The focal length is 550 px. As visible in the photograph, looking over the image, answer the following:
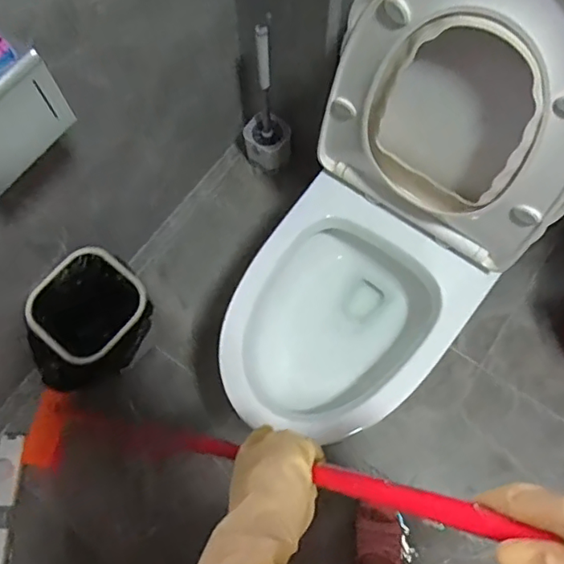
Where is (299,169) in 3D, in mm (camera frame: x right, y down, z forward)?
(45, -295, 1433)

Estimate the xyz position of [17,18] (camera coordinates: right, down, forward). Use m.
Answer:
(-0.362, -0.359, 0.749)

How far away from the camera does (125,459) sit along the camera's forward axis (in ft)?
3.920

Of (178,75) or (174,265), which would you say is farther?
(174,265)

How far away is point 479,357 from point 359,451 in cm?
36.1

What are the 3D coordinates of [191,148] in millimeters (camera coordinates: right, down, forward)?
(-217, -321, 1317)

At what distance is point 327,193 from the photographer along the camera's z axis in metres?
1.013

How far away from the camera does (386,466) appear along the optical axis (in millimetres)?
1209

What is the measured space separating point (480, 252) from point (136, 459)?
83.2 cm

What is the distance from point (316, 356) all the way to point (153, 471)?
1.477 feet

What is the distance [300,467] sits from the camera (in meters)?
0.505

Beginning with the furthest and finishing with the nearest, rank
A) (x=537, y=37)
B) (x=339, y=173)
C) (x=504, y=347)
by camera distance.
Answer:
(x=504, y=347)
(x=339, y=173)
(x=537, y=37)

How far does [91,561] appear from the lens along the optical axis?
3.719 feet

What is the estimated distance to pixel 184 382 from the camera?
126.1cm

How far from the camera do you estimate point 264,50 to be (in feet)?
3.501

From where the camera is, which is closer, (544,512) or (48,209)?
(544,512)

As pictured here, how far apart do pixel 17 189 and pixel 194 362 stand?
0.569 metres

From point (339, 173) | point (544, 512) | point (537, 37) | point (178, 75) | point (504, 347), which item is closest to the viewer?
point (544, 512)

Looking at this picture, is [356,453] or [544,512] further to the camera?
[356,453]

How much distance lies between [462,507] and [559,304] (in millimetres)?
1136

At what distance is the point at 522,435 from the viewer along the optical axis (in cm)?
122.0

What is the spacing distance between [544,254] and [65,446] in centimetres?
118.5

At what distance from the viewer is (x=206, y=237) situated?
138.2 centimetres
